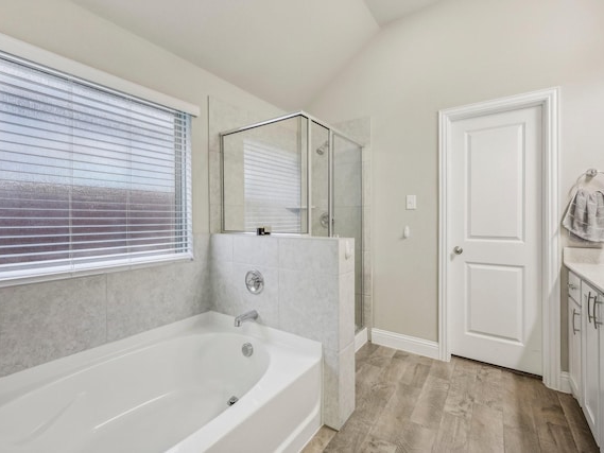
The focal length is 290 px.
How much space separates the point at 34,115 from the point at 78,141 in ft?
0.64

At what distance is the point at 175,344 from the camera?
1.78m

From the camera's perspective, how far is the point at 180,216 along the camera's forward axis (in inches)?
79.6

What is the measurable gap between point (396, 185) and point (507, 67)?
111 cm

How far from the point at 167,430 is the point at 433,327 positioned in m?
2.04

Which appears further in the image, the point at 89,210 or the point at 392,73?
the point at 392,73

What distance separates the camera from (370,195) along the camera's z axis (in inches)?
105

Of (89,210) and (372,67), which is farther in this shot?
(372,67)

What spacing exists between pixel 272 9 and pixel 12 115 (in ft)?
5.37

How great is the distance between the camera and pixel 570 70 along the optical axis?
194 cm

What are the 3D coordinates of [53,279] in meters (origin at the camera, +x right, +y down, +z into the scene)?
(-1.22, 0.26, 1.39)

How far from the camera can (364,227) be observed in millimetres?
2690

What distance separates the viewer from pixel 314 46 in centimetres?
245

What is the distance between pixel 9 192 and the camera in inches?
50.3

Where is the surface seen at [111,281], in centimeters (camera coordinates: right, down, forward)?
(-108, 31, 161)

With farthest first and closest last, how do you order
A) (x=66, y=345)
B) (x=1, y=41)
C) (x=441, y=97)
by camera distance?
(x=441, y=97)
(x=66, y=345)
(x=1, y=41)

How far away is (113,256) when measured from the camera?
164cm

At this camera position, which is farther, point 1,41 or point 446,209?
point 446,209

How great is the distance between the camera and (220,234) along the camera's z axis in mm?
2116

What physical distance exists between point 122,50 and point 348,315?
201cm

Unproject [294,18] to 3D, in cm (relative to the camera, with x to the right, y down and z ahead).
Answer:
(-6, -153, 212)

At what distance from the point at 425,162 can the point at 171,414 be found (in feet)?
8.23

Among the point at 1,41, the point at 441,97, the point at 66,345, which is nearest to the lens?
the point at 1,41
